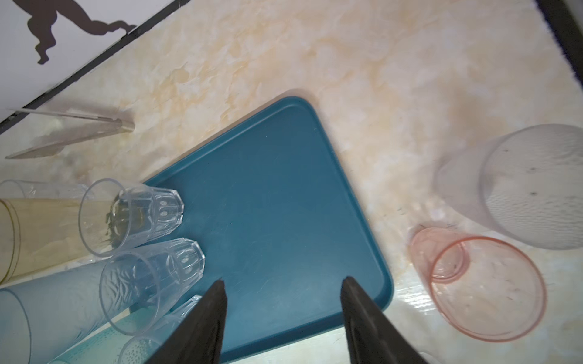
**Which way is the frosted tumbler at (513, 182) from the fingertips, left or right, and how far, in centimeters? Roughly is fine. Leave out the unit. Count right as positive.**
15

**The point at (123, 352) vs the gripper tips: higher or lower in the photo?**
Lower

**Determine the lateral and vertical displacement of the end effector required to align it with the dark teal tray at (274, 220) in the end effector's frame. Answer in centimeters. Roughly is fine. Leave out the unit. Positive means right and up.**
(-1, -9)

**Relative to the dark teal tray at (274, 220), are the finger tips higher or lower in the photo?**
Lower

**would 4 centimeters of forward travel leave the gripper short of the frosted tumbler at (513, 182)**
Yes

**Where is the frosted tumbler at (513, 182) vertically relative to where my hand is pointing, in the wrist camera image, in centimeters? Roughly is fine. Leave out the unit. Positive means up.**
2

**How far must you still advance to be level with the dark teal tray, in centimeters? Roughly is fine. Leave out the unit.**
16

